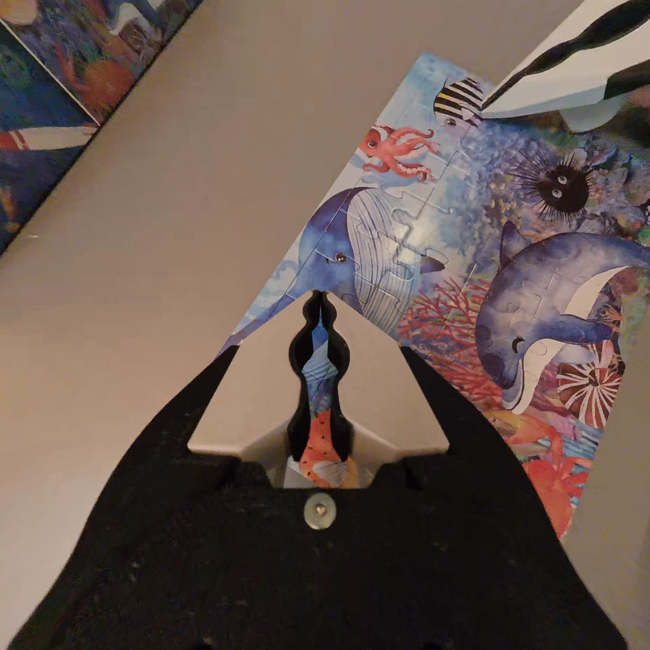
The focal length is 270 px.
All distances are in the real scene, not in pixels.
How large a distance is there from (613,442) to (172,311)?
0.27 m

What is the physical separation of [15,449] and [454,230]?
28.8 cm

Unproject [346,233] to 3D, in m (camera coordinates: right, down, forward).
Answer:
(0.014, -0.060, 0.179)

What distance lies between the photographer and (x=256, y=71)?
0.20 m

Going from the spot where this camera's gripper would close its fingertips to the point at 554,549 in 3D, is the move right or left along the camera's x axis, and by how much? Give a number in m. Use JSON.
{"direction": "right", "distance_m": 0.041}

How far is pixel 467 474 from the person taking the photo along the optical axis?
6.0 cm

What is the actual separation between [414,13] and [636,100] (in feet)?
0.56

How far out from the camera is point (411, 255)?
17.8 cm

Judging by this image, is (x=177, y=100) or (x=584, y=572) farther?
(x=177, y=100)

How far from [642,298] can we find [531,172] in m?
0.11

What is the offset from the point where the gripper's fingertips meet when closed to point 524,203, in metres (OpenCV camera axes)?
(0.137, -0.069, 0.034)

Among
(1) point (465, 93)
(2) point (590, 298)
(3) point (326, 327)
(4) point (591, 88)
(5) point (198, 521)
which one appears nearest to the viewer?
(5) point (198, 521)

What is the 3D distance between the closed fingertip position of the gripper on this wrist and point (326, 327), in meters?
0.03

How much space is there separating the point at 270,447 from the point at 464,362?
0.14 meters

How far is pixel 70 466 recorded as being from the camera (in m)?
0.15

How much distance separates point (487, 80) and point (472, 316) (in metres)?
0.19

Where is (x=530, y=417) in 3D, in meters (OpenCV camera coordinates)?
(0.120, 0.054, 0.160)

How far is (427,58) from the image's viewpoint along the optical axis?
209 mm

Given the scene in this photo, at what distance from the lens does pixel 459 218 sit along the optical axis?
0.18 m

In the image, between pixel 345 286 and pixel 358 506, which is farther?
pixel 345 286

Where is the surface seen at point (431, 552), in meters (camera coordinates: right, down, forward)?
(0.018, 0.038, 0.045)

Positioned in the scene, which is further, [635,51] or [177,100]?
[177,100]

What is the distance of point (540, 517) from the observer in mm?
53

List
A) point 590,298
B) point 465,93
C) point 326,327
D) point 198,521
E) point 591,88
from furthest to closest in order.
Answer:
point 465,93, point 590,298, point 591,88, point 326,327, point 198,521

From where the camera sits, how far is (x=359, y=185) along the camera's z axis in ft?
0.61

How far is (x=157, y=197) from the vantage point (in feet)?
0.59

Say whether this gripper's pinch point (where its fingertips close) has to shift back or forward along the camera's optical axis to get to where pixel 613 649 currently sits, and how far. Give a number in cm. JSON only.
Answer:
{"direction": "back", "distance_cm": 11.3}
